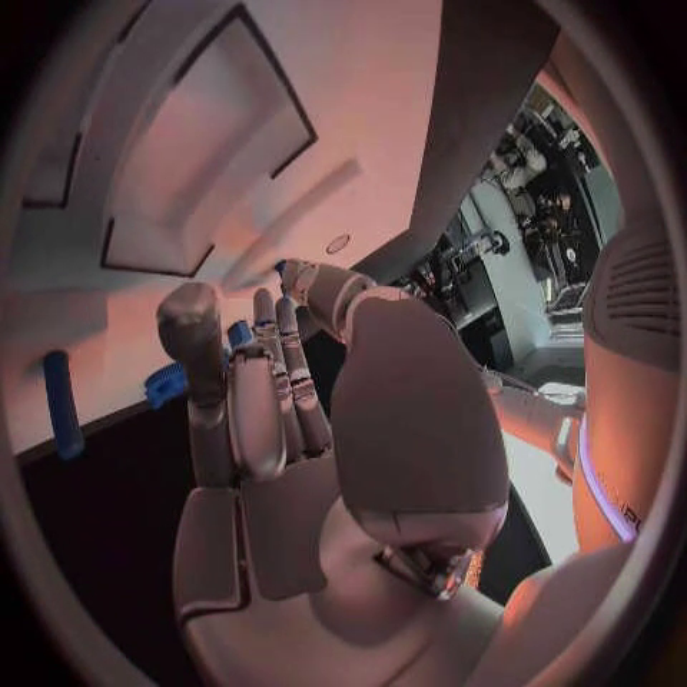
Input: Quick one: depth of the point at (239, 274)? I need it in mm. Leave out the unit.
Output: 120
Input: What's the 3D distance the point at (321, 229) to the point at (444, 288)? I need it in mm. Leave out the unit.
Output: 533
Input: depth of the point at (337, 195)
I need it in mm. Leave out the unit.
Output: 107
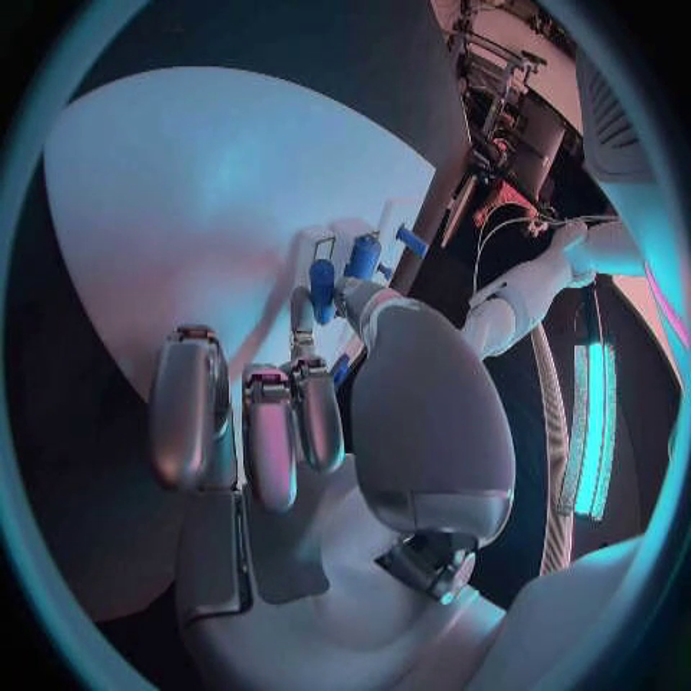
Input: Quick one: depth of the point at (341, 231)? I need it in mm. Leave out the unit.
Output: 124
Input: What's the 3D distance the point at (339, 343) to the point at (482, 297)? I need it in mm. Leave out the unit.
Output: 291
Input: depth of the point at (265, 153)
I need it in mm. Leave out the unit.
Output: 64
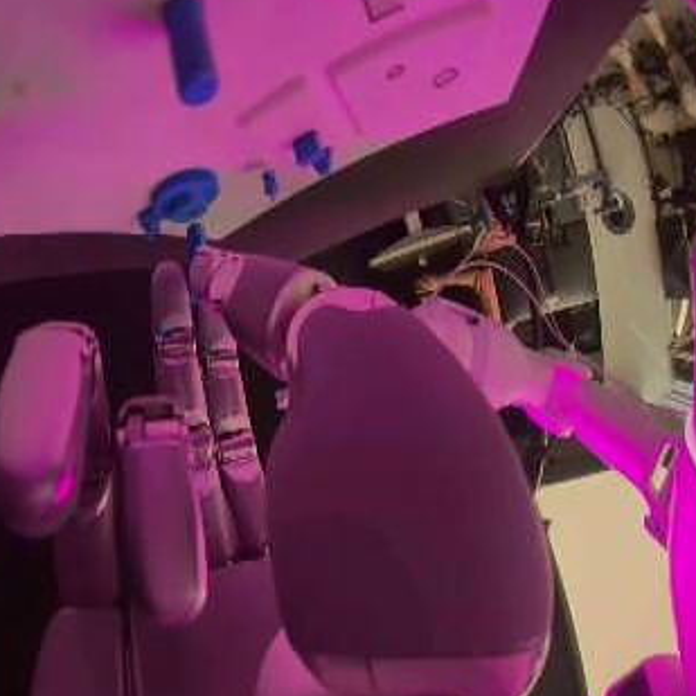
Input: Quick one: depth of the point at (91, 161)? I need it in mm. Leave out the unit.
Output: 135
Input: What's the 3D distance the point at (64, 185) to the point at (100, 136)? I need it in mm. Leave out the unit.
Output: 49
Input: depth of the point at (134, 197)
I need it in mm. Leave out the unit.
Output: 199
